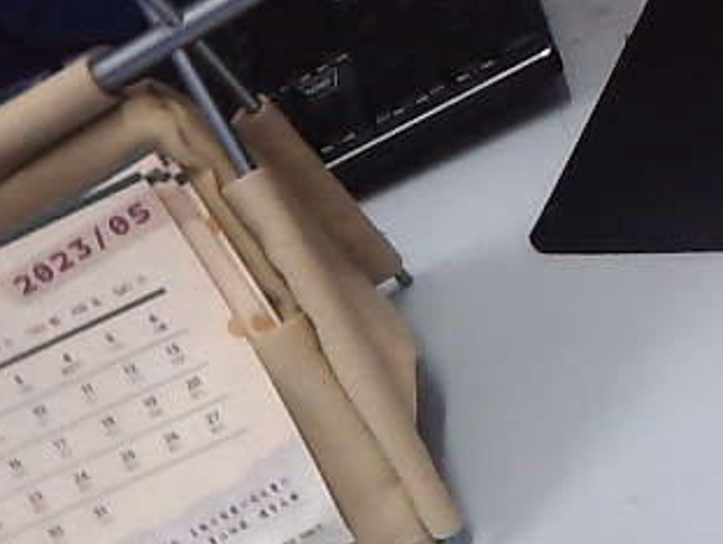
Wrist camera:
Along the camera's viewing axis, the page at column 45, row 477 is 0.280 m out.
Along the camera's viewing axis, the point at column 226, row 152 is 0.262 m out.
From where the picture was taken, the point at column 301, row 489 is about 0.277 m away.
